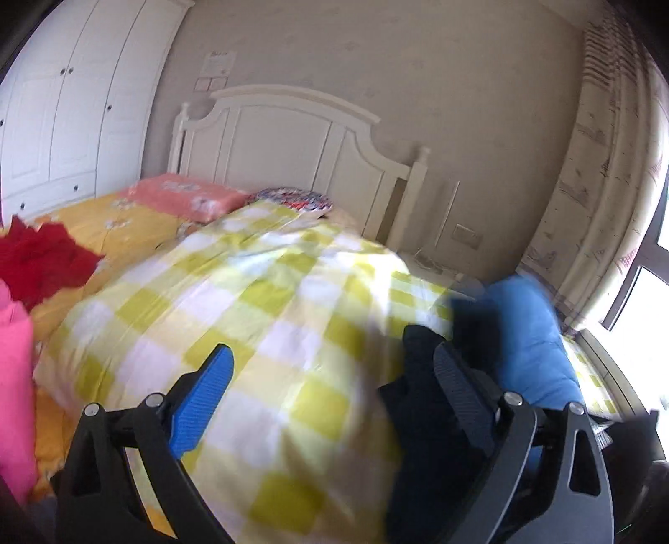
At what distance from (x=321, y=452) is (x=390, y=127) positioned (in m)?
1.27

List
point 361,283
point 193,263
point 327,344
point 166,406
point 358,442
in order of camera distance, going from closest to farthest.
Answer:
point 166,406
point 358,442
point 327,344
point 193,263
point 361,283

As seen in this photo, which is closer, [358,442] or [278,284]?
[358,442]

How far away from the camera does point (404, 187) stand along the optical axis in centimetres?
115.2

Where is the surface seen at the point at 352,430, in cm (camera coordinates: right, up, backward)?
(1.9, -15.4, -22.4)

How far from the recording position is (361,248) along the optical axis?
21.92 inches

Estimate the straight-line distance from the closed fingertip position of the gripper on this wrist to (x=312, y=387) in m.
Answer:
0.13

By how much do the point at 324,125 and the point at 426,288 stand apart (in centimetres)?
94.0

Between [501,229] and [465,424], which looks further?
[501,229]

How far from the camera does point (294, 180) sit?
1222mm

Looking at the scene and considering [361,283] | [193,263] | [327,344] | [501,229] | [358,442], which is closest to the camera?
[358,442]

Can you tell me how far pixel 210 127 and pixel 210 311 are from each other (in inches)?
53.67

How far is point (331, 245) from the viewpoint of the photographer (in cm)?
49.0

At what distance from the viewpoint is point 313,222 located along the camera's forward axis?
574 mm

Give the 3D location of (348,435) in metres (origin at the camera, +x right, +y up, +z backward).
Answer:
(0.015, -0.156, -0.216)

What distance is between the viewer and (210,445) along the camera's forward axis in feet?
0.51

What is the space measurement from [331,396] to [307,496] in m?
0.11

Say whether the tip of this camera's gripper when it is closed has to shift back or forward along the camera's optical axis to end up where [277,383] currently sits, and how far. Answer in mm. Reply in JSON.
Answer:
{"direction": "forward", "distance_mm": 95}

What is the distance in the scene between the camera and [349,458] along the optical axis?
19.9 centimetres

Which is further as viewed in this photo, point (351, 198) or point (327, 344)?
point (351, 198)

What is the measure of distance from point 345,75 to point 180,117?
0.99m

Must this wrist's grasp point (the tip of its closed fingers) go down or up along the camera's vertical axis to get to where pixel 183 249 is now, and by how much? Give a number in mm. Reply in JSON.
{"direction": "up", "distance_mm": 76}

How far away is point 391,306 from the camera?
481 millimetres

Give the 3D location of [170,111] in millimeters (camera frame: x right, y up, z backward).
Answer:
(-1043, 1053, -1164)

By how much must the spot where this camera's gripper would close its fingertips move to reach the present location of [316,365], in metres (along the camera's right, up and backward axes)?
(-0.017, -0.060, -0.131)

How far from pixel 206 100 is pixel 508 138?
168.2 cm

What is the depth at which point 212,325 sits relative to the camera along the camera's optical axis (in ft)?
0.85
